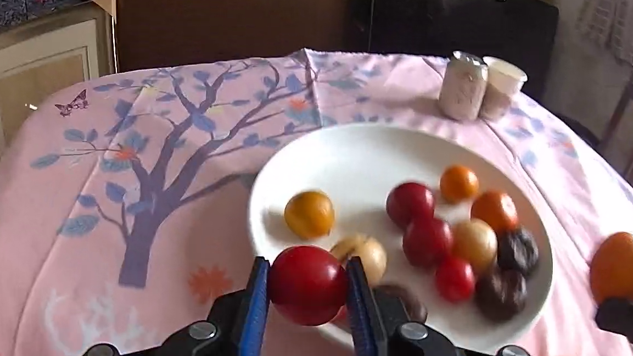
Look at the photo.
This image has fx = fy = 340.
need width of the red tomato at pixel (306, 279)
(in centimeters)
2.9 cm.
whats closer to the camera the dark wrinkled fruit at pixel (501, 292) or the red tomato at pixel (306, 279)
The red tomato.
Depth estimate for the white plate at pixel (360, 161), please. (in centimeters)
33.5 cm.
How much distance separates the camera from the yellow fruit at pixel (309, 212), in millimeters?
244 mm.
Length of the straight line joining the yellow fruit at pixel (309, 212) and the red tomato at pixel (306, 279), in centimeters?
13.1 cm.
